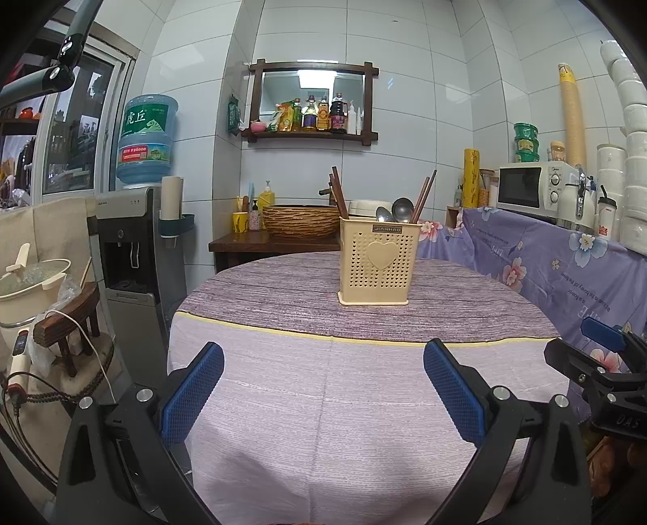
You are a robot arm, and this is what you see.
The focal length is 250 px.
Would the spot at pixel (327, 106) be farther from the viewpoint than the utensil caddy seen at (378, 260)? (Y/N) Y
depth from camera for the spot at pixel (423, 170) ~1358 millimetres
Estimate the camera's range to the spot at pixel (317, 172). ~1350 millimetres
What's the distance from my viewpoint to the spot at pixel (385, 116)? ~1254 millimetres
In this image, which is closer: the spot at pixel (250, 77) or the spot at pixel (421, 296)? the spot at pixel (421, 296)
